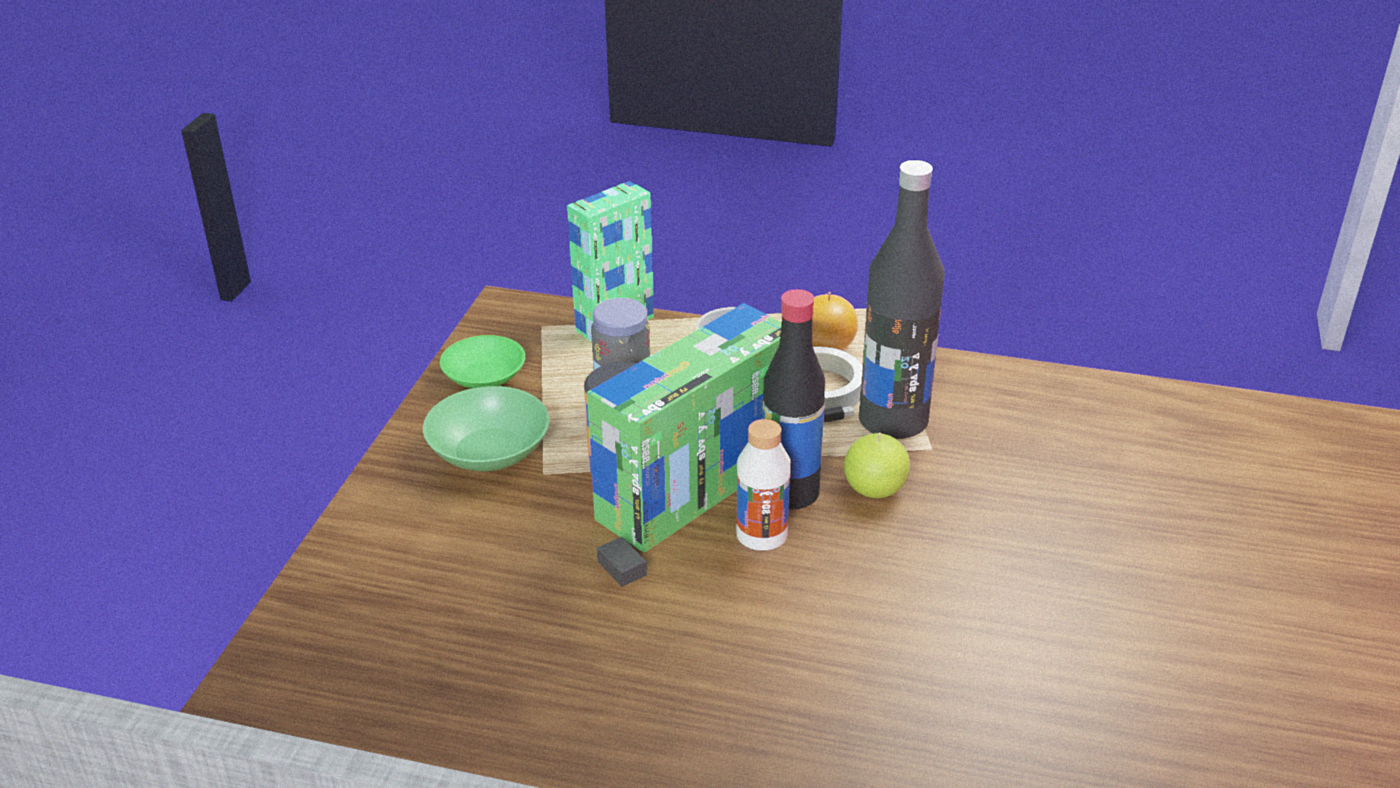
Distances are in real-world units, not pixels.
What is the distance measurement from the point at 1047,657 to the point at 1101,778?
13.6cm

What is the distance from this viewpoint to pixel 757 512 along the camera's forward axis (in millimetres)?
1393

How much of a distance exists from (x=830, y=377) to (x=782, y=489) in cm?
29.7

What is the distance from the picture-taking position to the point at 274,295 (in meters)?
3.57

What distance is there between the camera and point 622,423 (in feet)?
4.40

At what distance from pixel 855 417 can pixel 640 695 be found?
0.46 m

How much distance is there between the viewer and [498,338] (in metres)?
1.68

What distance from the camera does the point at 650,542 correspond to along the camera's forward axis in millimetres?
1414

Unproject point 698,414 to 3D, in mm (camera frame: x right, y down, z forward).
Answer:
(-1, 19, 1384)

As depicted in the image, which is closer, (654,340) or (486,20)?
(654,340)

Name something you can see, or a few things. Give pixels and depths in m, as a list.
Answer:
- plug (837, 413): 1.578 m
- block (622, 561): 1.377 m

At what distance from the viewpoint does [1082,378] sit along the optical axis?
1.65m

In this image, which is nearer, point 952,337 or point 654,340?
point 654,340

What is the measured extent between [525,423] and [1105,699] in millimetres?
657

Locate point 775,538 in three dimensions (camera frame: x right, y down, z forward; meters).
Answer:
(0.073, 0.140, 1.415)

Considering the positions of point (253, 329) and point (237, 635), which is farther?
point (253, 329)

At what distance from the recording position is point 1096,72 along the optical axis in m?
4.63

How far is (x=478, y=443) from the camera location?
155.2 centimetres
